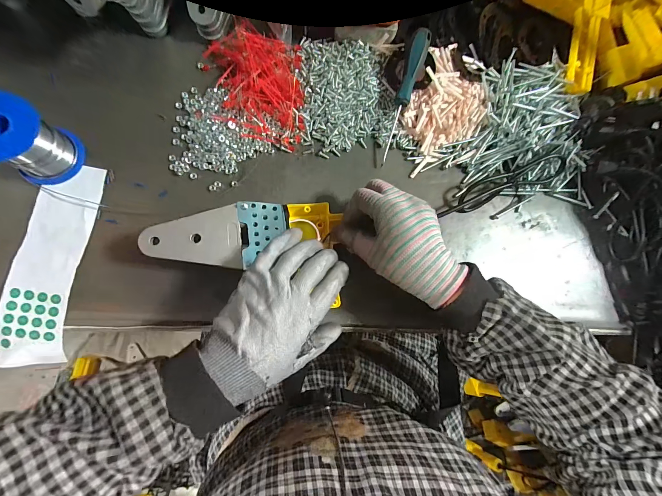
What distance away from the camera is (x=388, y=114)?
1.185ft

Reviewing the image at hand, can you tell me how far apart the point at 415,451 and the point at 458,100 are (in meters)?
0.378

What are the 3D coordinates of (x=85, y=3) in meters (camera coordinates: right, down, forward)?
(-0.218, -0.218, 0.256)

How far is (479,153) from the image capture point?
1.206 ft

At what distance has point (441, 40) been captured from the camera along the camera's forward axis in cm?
37.4

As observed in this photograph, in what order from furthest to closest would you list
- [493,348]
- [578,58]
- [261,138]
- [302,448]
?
[578,58]
[261,138]
[493,348]
[302,448]

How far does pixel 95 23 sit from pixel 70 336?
41.74 inches

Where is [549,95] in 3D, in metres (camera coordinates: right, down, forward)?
(0.276, -0.192, 0.364)

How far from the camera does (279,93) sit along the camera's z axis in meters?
0.336

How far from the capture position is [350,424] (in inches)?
9.52

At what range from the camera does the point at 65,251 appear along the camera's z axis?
0.988 ft

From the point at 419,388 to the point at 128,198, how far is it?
0.455 metres

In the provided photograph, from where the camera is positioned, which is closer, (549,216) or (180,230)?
(180,230)

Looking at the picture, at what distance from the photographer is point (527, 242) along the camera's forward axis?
37.6 centimetres

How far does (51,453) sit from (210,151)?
28.5 cm

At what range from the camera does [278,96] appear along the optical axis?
336 millimetres

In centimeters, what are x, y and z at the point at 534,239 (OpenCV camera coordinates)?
(26.7, -1.1, 37.8)

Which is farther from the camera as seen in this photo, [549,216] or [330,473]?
[549,216]

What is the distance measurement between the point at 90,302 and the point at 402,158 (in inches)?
15.24

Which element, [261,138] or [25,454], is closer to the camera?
[25,454]

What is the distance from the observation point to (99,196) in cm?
31.5

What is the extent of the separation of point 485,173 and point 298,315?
307 mm

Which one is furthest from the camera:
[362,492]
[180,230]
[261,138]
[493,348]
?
[261,138]
